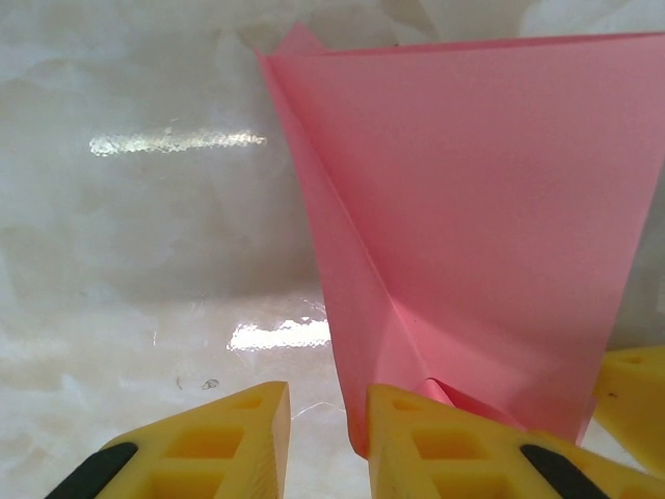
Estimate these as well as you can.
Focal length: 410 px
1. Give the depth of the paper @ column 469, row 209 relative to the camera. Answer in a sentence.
As far as I can tell, the paper @ column 469, row 209 is 11.5 centimetres from the camera.
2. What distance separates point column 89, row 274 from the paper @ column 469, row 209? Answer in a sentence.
Measured in 3D, the distance from point column 89, row 274 to the paper @ column 469, row 209 is 11.1 centimetres.
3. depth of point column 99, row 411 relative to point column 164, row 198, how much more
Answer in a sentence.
Measured from the camera, point column 99, row 411 sits behind point column 164, row 198 by 2.1 centimetres.
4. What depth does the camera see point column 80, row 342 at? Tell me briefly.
Point column 80, row 342 sits 12.6 centimetres from the camera.
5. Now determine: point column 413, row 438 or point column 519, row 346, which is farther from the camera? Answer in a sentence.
In terms of distance to the camera, between point column 413, row 438 and point column 519, row 346 the larger belongs to point column 519, row 346.
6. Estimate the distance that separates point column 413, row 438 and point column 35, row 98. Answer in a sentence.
Measured in 3D, the distance from point column 413, row 438 to point column 35, row 98 is 11.9 centimetres.
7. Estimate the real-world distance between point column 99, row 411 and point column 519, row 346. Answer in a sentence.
From point column 99, row 411 to point column 519, row 346 it is 13.8 centimetres.
